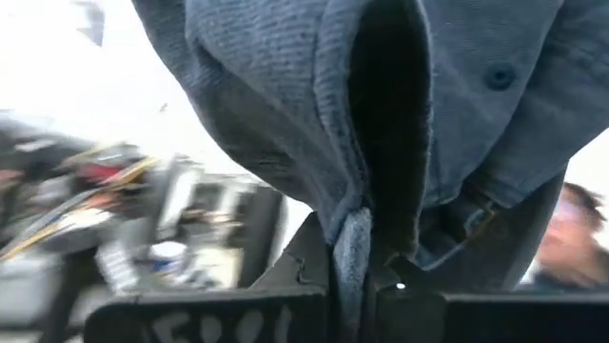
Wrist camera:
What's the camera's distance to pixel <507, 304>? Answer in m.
Depth: 0.036 m.
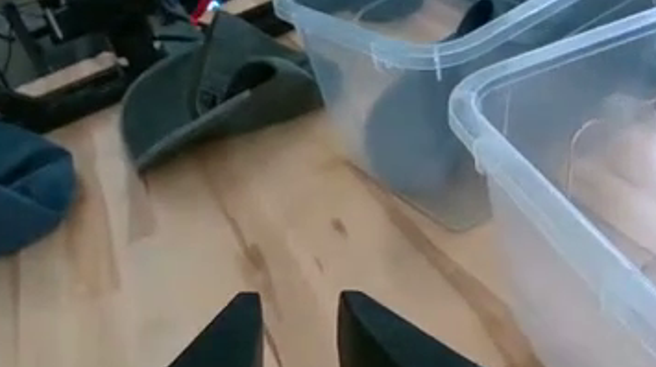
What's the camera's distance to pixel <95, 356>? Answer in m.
Depth: 0.403 m.
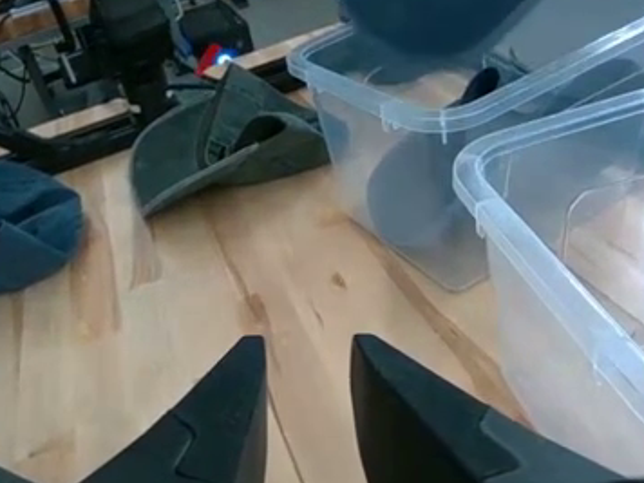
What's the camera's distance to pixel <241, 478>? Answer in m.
Depth: 0.063 m.
